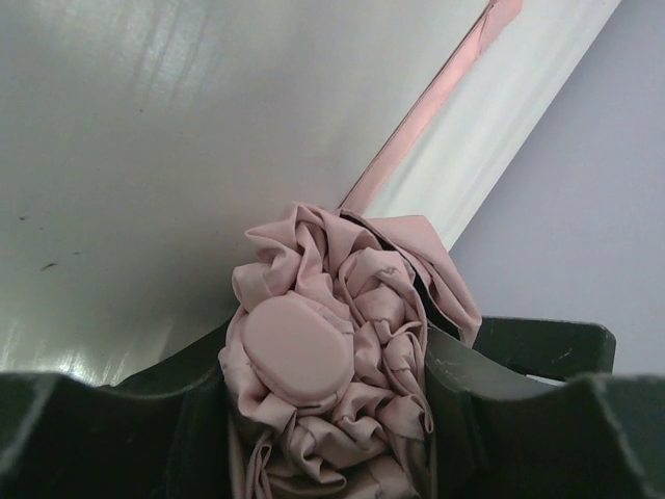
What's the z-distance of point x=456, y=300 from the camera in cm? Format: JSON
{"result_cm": 13.2}
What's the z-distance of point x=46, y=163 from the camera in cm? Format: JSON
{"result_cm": 6.4}
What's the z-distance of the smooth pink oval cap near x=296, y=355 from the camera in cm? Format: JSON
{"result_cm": 8.2}
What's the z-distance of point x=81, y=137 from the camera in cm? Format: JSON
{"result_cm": 6.6}
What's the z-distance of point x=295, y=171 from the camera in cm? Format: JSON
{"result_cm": 12.8}
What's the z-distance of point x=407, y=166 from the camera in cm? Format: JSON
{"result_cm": 22.2}
